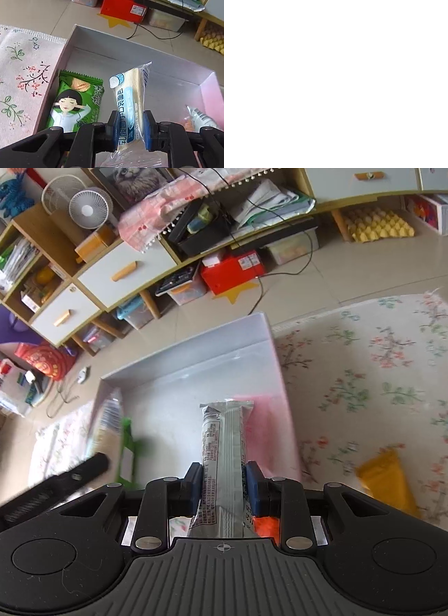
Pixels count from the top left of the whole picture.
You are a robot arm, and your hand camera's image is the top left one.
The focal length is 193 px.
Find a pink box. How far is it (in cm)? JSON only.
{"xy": [214, 94], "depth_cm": 30.3}
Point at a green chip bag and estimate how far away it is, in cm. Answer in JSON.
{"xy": [76, 101], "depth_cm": 18.6}
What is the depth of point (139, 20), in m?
1.00
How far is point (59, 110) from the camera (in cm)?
17.5
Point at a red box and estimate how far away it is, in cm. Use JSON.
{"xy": [123, 8], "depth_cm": 94.5}
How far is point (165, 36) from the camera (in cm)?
103.0
